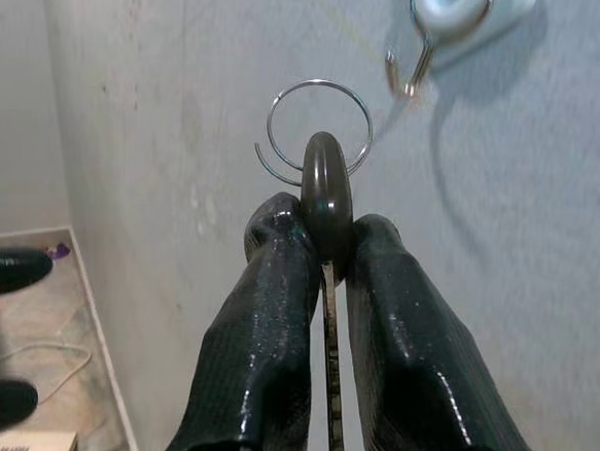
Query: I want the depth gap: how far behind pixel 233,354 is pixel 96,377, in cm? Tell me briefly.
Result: Seen from the camera, pixel 96,377 lies further off than pixel 233,354 by about 108.2 centimetres.
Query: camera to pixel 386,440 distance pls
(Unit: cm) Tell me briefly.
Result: The camera is separated from pixel 386,440 by 6.5 centimetres.
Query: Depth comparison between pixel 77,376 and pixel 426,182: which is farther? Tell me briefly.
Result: From the camera's viewpoint, the farther of pixel 77,376 and pixel 426,182 is pixel 77,376.
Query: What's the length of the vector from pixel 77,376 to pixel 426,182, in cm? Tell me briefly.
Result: The Euclidean distance from pixel 77,376 to pixel 426,182 measures 125.3 centimetres.
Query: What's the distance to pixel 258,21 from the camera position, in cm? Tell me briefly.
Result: The estimated depth of pixel 258,21 from the camera is 23.6 centimetres.
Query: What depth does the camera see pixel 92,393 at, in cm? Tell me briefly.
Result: Along the camera's viewing axis, pixel 92,393 is 109.2 centimetres out.
